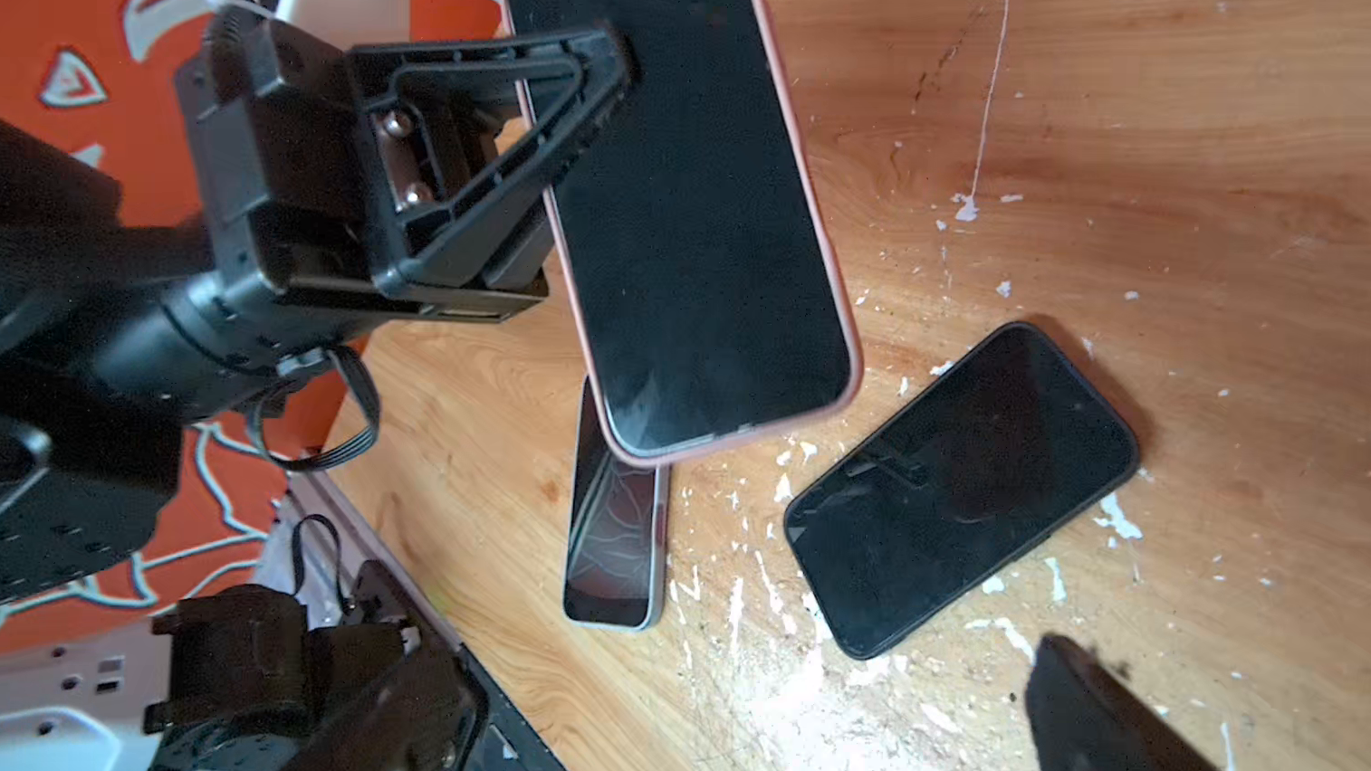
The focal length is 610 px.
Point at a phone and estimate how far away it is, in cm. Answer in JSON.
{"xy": [685, 173], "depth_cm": 16.5}
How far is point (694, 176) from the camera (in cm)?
16.4
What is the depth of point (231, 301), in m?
0.15
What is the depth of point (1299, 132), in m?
0.24
